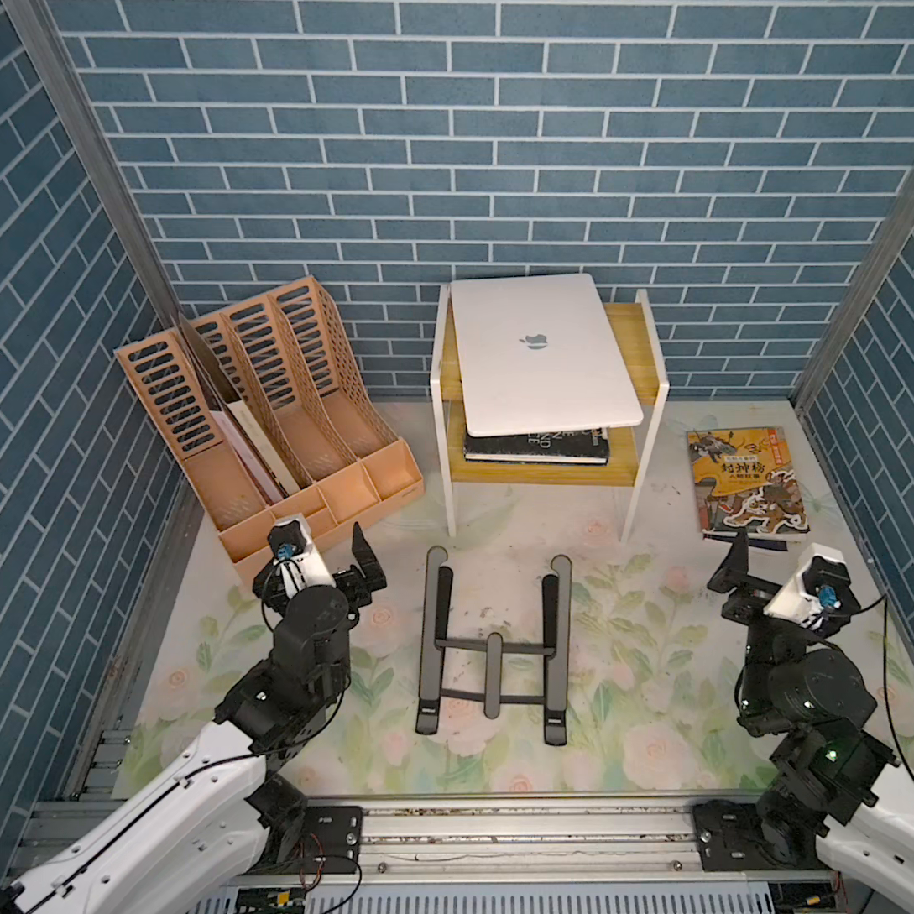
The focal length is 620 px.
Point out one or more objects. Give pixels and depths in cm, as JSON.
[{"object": "books in file organizer", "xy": [273, 484], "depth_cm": 94.0}, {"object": "colourful tiger cover book", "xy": [748, 481], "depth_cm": 108.4}]
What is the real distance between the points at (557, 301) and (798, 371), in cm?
63.5
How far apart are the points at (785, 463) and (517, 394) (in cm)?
60.4
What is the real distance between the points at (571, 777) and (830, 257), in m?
0.909
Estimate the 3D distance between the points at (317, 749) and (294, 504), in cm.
35.6
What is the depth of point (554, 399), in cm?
76.2
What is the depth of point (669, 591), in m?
0.969
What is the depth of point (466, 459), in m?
0.919
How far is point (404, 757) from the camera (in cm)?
81.3
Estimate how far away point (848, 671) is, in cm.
54.3
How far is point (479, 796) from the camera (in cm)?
78.8
